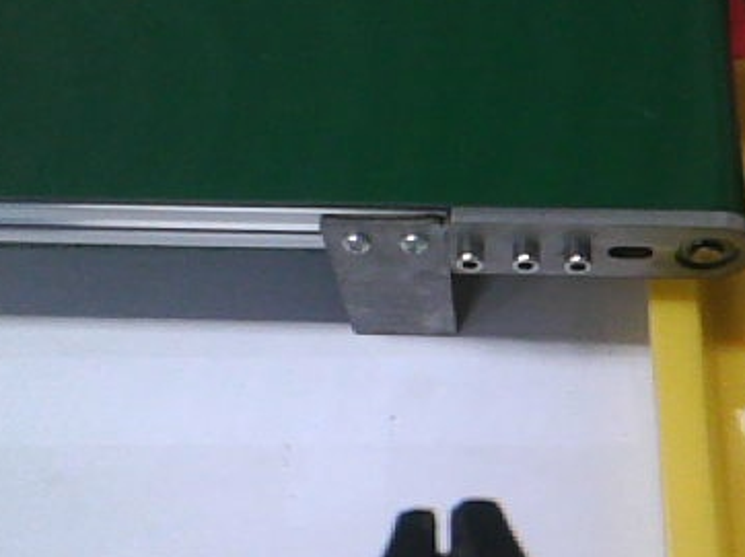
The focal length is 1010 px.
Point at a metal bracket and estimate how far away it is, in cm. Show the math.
Pixel: (389, 260)
Edges: (336, 274), (449, 274)
Size in the image = 449 − 336 = 113 px
Real size ≈ 3.3 cm
Depth = focal length × real size ÷ size in the image = 1010 × 3.3 ÷ 113 = 29.5 cm
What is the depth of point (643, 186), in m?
0.27
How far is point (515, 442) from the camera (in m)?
0.31
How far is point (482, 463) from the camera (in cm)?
30.7
